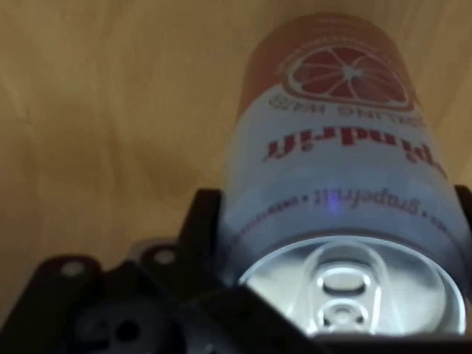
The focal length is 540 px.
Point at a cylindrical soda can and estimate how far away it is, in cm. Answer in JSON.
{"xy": [343, 232], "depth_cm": 11.9}
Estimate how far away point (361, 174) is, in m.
0.127
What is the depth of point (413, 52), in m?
0.244
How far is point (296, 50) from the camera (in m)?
0.182
